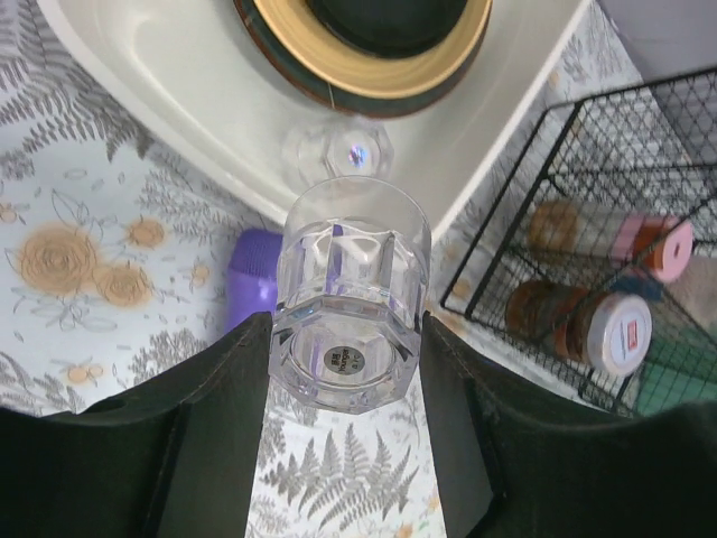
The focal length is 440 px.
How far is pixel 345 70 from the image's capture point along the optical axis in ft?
1.010

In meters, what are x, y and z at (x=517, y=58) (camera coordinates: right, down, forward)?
(0.130, -0.167, 0.339)

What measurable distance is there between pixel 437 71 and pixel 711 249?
0.391 meters

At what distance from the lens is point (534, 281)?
38.2 centimetres

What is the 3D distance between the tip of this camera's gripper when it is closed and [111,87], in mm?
170

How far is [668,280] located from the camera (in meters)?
0.310

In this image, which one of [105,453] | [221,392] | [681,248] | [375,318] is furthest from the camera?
[681,248]

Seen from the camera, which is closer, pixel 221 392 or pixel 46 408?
pixel 221 392

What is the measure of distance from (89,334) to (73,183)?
0.100 meters

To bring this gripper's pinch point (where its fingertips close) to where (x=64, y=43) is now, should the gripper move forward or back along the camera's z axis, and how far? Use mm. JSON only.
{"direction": "forward", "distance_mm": 53}

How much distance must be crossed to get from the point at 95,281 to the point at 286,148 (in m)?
0.161

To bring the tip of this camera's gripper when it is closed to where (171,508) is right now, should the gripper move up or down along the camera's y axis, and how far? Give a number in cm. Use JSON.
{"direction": "down", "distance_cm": 1.9}

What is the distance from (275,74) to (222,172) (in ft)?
0.386

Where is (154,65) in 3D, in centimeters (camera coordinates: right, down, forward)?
(-12.8, -13.5, 28.4)

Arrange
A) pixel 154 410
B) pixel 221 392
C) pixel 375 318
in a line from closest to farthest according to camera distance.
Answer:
pixel 154 410
pixel 221 392
pixel 375 318

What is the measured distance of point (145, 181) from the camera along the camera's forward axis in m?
0.294

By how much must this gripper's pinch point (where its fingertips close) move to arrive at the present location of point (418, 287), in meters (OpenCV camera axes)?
(0.026, -0.013, 0.006)

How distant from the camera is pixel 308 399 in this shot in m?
0.143

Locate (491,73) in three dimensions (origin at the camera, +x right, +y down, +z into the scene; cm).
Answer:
(11.5, -16.2, 35.4)

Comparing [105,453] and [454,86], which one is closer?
[105,453]

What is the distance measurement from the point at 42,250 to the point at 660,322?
1.510ft

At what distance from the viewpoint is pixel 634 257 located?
30.5cm

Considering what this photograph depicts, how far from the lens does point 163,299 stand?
1.018 feet

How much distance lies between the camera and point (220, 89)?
302mm

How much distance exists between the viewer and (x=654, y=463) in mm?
40

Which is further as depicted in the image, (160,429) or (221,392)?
(221,392)

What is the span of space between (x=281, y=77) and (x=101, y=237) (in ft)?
0.548
